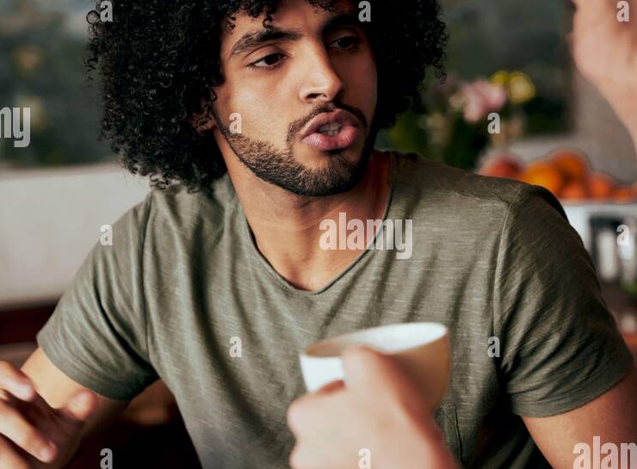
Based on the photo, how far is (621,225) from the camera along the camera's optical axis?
287 centimetres

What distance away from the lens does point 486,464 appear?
1.36 meters

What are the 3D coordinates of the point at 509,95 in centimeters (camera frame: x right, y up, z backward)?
(48, 35, -311)

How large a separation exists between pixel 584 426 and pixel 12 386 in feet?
1.89

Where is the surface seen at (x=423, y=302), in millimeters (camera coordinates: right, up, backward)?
(113, -74, -1351)

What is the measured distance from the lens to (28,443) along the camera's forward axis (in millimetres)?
1211

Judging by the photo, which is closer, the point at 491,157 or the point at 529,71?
the point at 491,157

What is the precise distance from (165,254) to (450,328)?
0.37m

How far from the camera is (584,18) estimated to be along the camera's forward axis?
846 mm

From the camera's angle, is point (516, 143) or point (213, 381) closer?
point (213, 381)

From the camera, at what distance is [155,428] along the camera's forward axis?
2.93 m

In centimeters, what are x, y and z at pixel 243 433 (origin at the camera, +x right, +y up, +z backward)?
(-9, -22, -141)

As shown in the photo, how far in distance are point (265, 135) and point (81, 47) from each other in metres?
2.73

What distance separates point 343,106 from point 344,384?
0.62 meters

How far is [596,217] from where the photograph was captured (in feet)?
9.50

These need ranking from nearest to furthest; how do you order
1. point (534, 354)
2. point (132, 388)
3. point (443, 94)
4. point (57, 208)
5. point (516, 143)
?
point (534, 354)
point (132, 388)
point (443, 94)
point (57, 208)
point (516, 143)

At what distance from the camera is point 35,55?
3.98m

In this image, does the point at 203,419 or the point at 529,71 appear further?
the point at 529,71

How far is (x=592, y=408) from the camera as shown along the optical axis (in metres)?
1.27

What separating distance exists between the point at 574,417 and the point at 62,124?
306cm

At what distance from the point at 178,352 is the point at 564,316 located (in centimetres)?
45

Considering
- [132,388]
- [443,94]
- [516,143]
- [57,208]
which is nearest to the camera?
[132,388]

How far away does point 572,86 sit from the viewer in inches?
214
